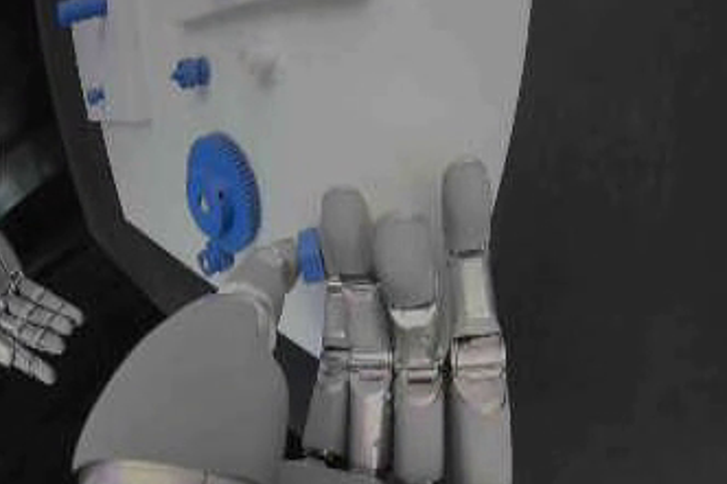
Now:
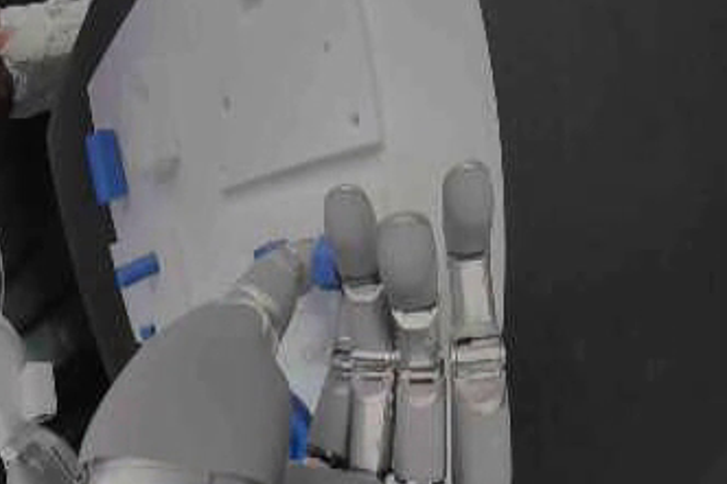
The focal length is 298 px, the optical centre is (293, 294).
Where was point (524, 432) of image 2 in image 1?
[531, 243]
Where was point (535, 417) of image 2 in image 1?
[550, 221]
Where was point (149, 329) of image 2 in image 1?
[97, 91]
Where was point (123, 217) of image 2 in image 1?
out of view
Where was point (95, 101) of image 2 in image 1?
out of view
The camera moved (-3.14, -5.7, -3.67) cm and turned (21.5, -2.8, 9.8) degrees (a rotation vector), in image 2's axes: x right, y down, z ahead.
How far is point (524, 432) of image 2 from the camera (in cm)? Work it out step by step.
In image 1: (531, 243)
Lens distortion: too large to triangulate
Depth ≈ 12.6 cm
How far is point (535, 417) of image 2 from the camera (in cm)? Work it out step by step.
In image 1: (550, 221)
Lens distortion: too large to triangulate
Depth ≈ 12.0 cm
